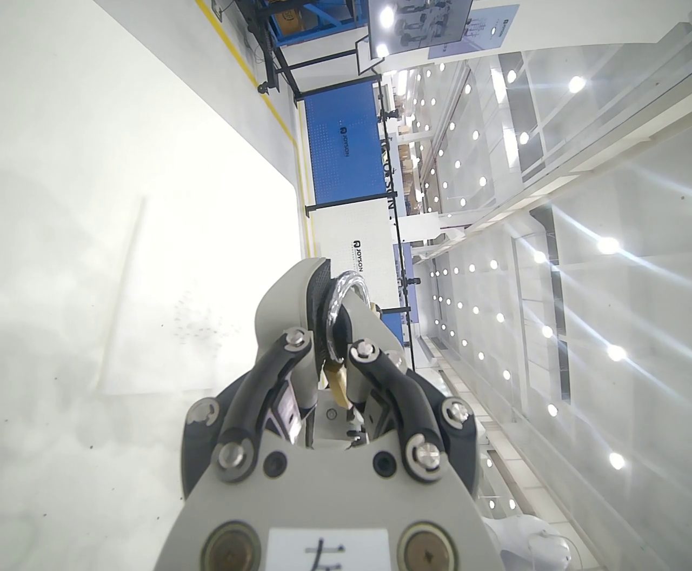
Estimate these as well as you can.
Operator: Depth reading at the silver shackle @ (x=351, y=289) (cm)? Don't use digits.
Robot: thirteen centimetres
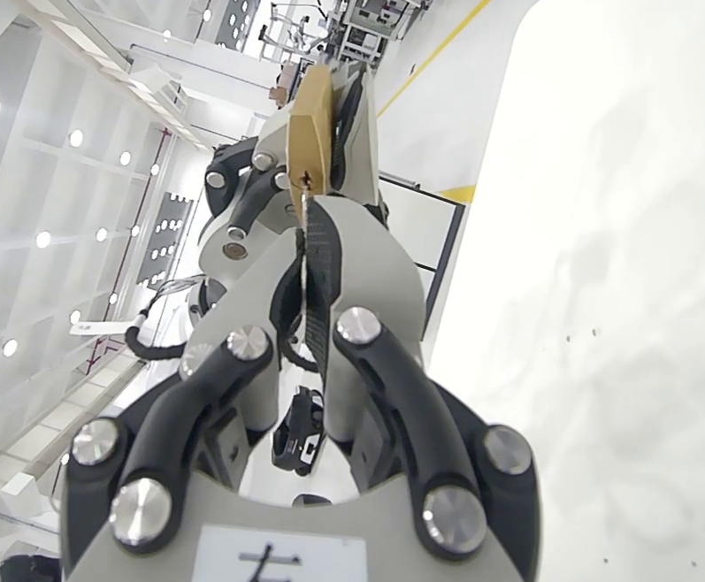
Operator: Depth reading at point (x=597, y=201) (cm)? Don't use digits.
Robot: thirty-two centimetres
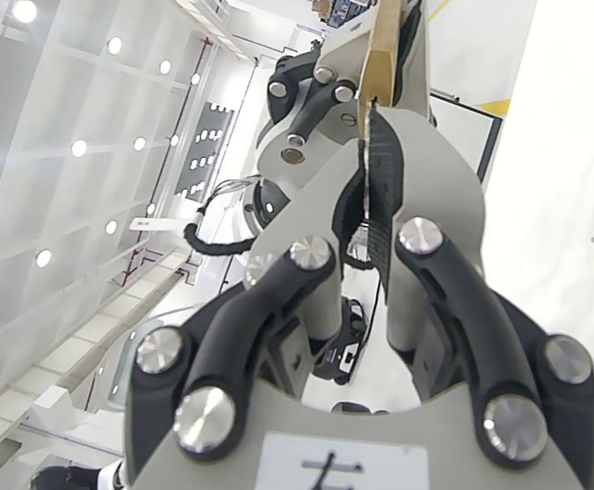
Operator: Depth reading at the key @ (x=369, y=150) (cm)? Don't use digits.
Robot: twelve centimetres
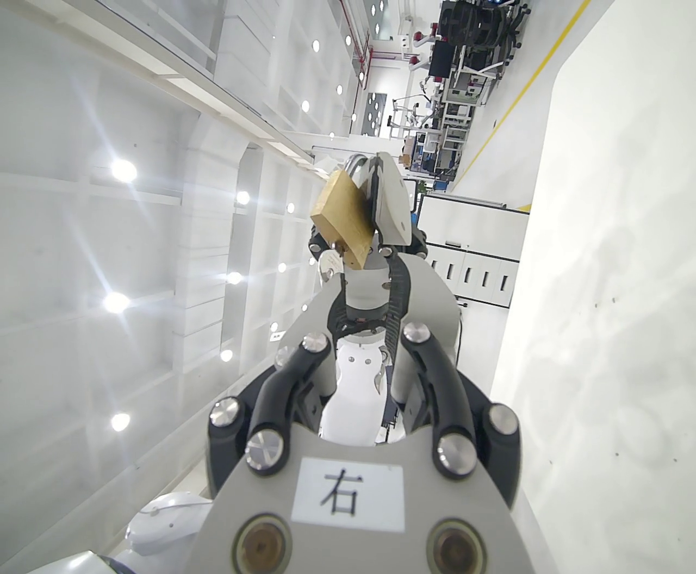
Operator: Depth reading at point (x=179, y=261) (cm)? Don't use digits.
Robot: three hundred ninety-three centimetres
